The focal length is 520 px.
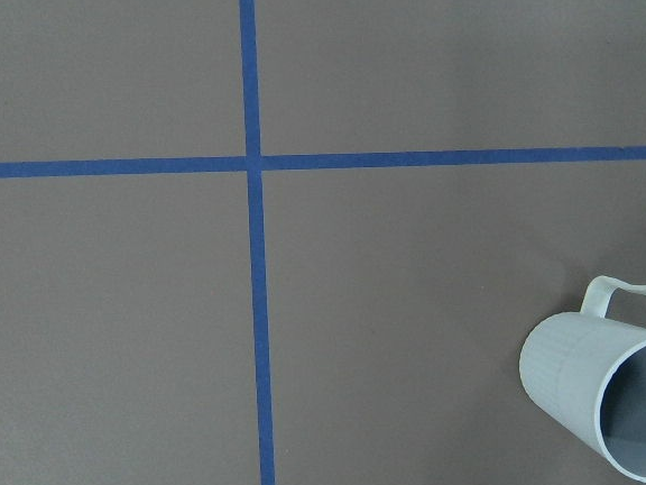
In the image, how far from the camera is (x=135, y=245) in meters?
0.346

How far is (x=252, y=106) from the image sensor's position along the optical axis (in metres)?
0.350

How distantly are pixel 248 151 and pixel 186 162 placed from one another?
0.042 metres

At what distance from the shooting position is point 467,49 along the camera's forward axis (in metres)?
0.363

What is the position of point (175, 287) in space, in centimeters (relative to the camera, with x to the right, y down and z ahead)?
(-9.9, 3.1, 35.1)

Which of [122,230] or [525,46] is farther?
[525,46]

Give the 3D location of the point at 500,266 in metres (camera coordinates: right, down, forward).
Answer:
(0.127, 0.017, 0.374)

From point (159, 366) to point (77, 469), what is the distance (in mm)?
89

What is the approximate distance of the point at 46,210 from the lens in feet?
1.114

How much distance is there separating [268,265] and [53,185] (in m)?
0.149

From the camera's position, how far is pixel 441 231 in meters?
0.368

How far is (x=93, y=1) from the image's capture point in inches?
13.23

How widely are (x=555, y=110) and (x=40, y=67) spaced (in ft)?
1.148

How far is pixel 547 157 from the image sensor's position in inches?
14.70

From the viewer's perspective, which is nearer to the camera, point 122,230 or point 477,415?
point 122,230

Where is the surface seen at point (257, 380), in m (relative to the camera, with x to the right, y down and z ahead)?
(-0.045, 0.095, 0.360)

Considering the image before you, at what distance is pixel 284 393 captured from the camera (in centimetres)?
36.2

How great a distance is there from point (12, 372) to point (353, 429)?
233 mm

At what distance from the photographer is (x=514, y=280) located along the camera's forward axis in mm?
375

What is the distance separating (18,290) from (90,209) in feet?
0.232
